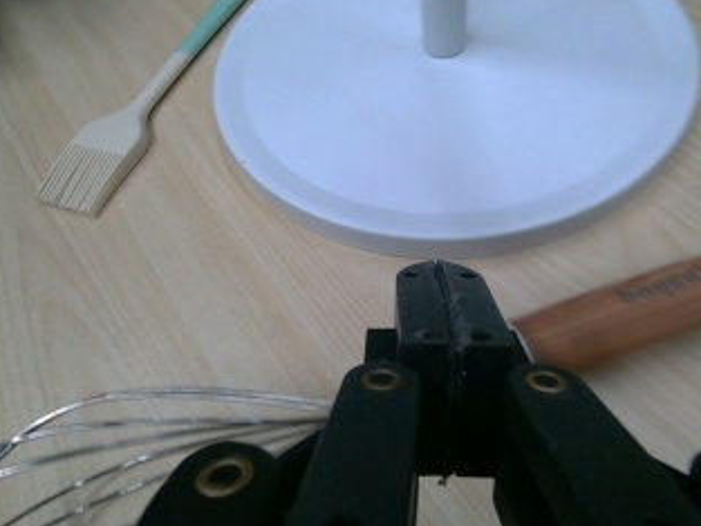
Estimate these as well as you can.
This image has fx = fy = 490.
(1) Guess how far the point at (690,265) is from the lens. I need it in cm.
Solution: 15 centimetres.
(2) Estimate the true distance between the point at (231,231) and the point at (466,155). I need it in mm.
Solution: 95 millimetres.
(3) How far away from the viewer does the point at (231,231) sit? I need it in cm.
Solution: 19 centimetres.
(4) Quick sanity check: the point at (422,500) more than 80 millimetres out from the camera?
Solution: Yes.
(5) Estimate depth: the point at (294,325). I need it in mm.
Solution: 168 millimetres.
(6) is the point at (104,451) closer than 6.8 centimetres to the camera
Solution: No.
